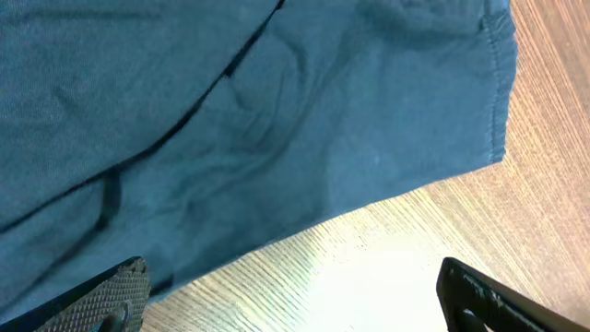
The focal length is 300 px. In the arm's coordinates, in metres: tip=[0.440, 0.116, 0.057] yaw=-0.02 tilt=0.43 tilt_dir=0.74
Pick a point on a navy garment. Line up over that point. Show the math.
Navy garment: at (185, 152)
Going straight down, the gripper lands at: (257, 218)
Gap right in the image ≈ -0.032 m
Gap up in the image ≈ 0.035 m
Image right, in the arm's axes = (cos(yaw), sin(yaw)) = (cos(-0.02), sin(-0.02)) = (1.000, -0.020)
Image up, in the arm's axes = (-sin(yaw), cos(yaw)) = (0.020, 1.000)
Move = gap right · image right + gap up · image up = -0.032 · (1.000, -0.020) + 0.035 · (0.020, 1.000) = (-0.031, 0.036) m
New position = tip + move = (0.440, 0.116) + (-0.031, 0.036) = (0.409, 0.152) m
Length of the move = √((-0.031)² + 0.036²) = 0.048 m
Lined up before the move (within 0.02 m)? 0.048 ≥ 0.02, so no
